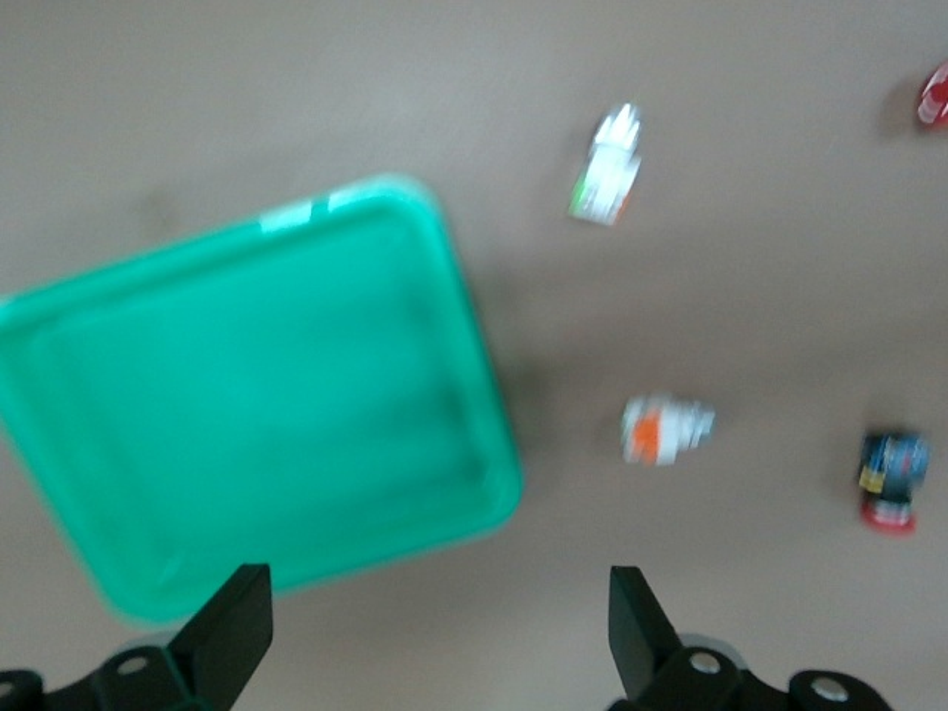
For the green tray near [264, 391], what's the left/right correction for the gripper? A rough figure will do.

left by 6 in

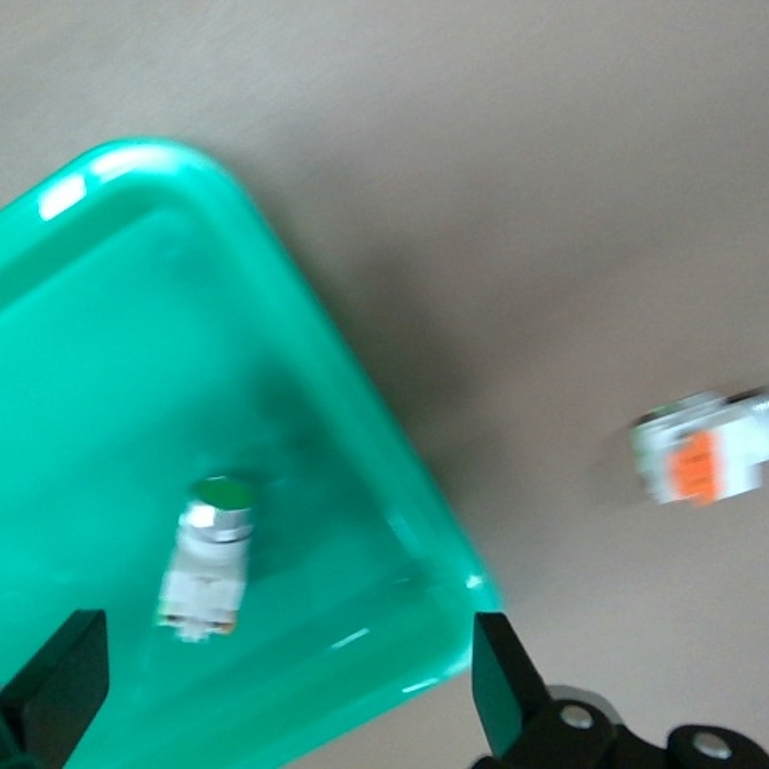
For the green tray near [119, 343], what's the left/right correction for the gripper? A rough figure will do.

left by 3 in

